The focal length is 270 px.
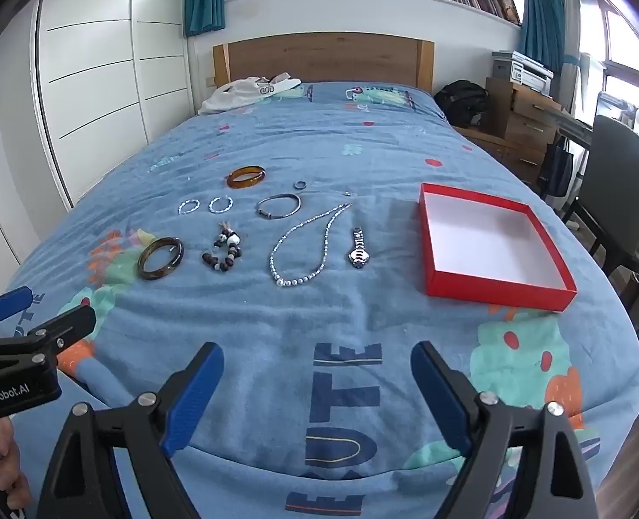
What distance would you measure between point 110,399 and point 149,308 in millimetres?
121

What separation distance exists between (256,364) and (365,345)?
0.326 feet

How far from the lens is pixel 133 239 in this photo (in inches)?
14.36

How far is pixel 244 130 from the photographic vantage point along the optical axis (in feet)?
2.60

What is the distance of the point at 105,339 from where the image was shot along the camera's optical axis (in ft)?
0.74

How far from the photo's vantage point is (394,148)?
634 mm

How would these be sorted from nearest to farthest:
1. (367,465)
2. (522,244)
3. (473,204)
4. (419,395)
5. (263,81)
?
(367,465), (419,395), (522,244), (473,204), (263,81)

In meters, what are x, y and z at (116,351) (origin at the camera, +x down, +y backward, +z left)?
(0.098, -0.215, 0.224)

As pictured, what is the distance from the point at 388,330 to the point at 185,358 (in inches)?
7.72

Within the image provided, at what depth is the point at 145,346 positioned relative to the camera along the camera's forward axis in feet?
0.73

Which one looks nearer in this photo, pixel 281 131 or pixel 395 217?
pixel 395 217

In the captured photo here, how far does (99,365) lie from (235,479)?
0.20m

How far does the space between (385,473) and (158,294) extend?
304mm

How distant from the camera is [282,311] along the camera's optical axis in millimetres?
259

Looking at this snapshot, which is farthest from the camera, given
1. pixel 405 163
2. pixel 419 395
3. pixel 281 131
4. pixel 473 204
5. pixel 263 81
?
pixel 263 81

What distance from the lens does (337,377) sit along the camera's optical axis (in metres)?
0.21

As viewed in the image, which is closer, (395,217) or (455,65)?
(395,217)

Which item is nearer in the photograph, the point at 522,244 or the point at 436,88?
the point at 522,244

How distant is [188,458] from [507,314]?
1.134ft

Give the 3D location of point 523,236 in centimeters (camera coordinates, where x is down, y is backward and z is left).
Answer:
(-4.3, -34.2, -33.7)

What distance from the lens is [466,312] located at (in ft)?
0.81

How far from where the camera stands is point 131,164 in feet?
2.32

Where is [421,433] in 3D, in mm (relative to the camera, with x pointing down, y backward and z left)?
(140, -170, -84)
